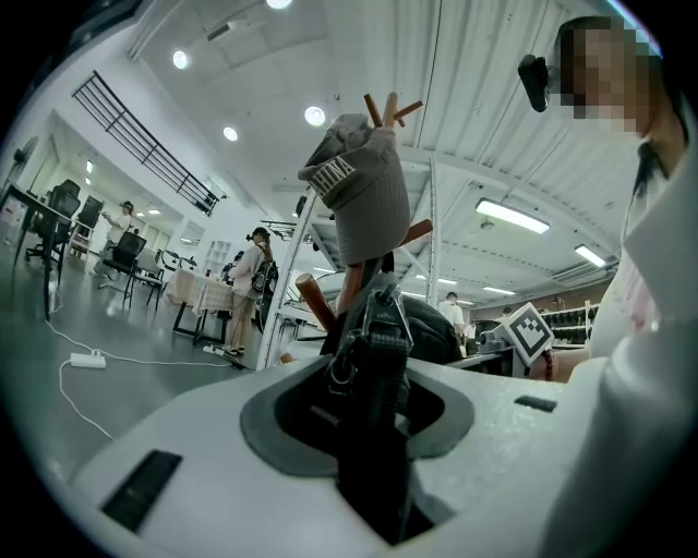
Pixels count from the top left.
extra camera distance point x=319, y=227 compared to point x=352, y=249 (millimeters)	592
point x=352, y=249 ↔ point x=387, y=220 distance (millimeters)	54
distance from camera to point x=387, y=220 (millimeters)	183
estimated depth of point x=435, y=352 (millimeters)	189
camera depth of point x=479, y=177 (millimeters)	1384
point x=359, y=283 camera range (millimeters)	199
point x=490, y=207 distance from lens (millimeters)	1532
